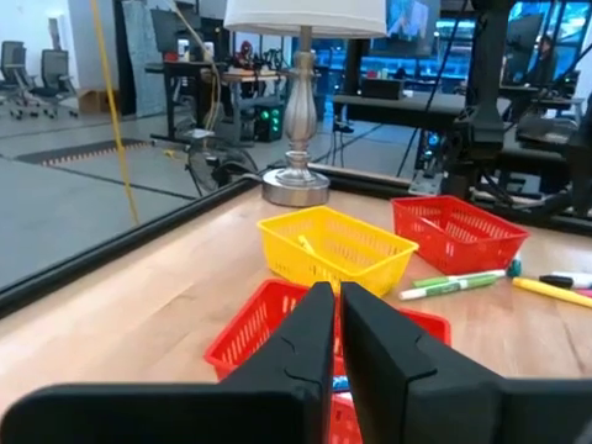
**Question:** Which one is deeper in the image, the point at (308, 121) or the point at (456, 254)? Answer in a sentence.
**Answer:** From the camera's viewpoint, the farther of the point at (456, 254) and the point at (308, 121) is the point at (308, 121).

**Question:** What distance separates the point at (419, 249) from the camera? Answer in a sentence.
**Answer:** Along the camera's viewing axis, the point at (419, 249) is 21.3 inches out.

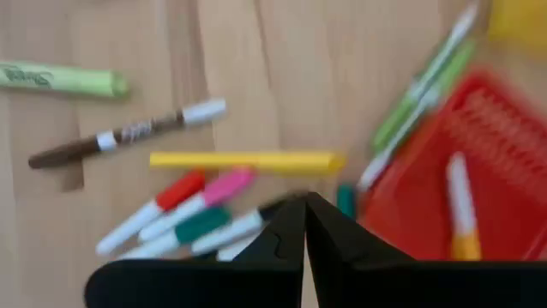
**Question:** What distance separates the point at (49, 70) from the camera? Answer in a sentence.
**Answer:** Along the camera's viewing axis, the point at (49, 70) is 7.3 inches out.

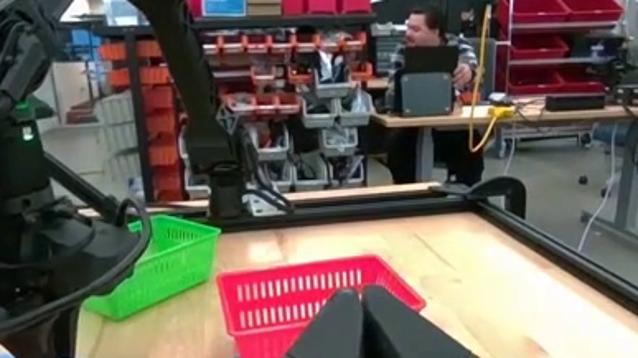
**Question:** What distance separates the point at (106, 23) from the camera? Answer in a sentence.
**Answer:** Along the camera's viewing axis, the point at (106, 23) is 95.6 inches out.

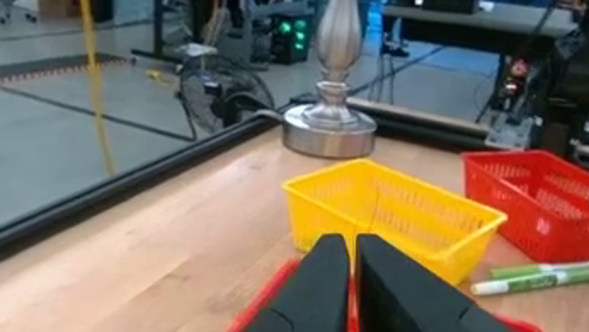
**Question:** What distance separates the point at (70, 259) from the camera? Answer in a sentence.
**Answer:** Along the camera's viewing axis, the point at (70, 259) is 17.4 inches out.

